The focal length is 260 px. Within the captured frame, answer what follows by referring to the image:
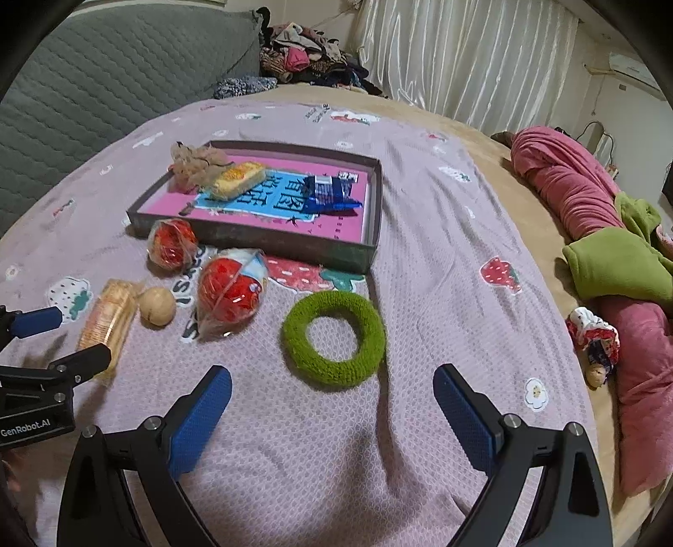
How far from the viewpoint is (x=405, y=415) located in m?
0.154

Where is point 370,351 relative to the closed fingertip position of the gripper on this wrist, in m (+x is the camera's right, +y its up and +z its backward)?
(0.023, -0.002, -0.042)

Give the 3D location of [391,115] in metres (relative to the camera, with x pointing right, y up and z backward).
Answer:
(0.226, 0.705, -0.821)

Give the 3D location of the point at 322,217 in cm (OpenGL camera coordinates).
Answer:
(-1.4, 9.1, -29.9)

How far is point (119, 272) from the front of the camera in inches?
8.14

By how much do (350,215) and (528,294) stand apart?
0.253m

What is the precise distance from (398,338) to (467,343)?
67mm

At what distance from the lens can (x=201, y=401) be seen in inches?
3.24

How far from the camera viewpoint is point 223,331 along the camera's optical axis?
18.0cm

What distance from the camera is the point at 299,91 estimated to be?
1.012m

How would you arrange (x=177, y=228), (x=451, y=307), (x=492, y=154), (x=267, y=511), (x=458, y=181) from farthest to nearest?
(x=492, y=154), (x=458, y=181), (x=451, y=307), (x=177, y=228), (x=267, y=511)

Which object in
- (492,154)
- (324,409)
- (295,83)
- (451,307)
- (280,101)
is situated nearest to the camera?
(324,409)

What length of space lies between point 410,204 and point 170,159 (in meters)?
0.445

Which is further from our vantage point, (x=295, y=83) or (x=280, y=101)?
(x=295, y=83)

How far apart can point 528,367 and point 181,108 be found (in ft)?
3.563

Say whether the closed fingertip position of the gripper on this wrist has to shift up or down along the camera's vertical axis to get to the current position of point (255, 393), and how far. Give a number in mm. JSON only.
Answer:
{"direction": "down", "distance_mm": 29}

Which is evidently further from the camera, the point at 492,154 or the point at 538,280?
the point at 492,154

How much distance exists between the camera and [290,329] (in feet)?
0.580

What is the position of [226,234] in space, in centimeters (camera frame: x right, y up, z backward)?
(-10.9, 6.0, -24.2)

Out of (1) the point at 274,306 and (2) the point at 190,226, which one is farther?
(2) the point at 190,226

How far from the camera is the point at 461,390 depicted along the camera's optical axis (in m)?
0.088

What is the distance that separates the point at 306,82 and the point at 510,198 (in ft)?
5.131

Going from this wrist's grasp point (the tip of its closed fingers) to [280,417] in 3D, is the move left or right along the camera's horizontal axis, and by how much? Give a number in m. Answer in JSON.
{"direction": "left", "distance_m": 0.035}

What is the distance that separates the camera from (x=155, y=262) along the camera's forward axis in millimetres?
208

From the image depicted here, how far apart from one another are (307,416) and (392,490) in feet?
0.250

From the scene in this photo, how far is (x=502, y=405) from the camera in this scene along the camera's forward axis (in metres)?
0.166

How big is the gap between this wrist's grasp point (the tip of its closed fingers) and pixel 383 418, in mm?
64
